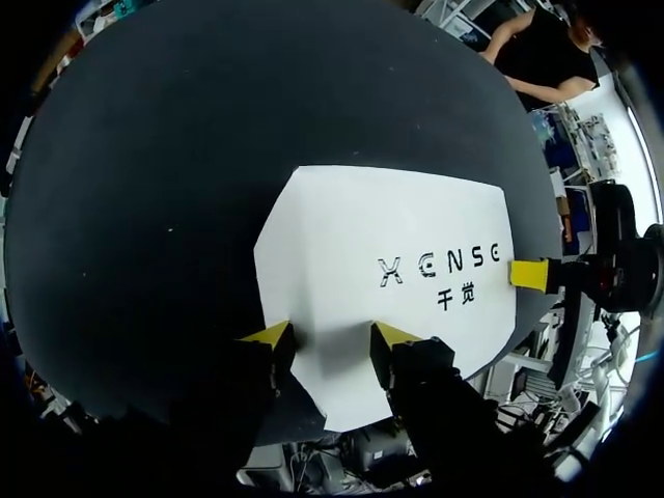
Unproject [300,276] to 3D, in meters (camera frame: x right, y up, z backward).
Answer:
(-0.016, -0.015, -0.102)

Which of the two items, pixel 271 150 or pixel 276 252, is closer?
pixel 276 252

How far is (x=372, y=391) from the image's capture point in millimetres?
105

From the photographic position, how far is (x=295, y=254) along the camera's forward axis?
0.333ft

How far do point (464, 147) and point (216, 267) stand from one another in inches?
10.77

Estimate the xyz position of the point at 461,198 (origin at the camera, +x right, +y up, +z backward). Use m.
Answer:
(0.090, 0.032, -0.135)

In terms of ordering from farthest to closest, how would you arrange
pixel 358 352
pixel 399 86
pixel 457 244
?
pixel 399 86 → pixel 457 244 → pixel 358 352

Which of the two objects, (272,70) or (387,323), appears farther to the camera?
(272,70)

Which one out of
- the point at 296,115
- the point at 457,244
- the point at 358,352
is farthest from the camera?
the point at 296,115

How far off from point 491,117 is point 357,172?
1.105 feet

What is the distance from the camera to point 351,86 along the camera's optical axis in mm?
169

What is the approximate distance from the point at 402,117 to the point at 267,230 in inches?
6.59

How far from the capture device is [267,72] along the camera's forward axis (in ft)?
0.48

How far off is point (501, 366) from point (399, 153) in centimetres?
172.2

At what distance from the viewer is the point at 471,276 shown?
0.435 feet

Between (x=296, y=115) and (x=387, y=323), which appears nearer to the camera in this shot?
(x=387, y=323)

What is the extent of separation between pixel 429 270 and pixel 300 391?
122 mm

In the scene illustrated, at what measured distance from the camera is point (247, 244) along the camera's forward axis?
0.435 ft

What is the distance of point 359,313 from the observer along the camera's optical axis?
106mm

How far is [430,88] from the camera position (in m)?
0.21

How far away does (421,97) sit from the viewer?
19.7 centimetres

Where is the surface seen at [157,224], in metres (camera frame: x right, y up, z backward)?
(-0.121, 0.013, -0.114)

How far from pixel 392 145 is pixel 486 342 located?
188mm
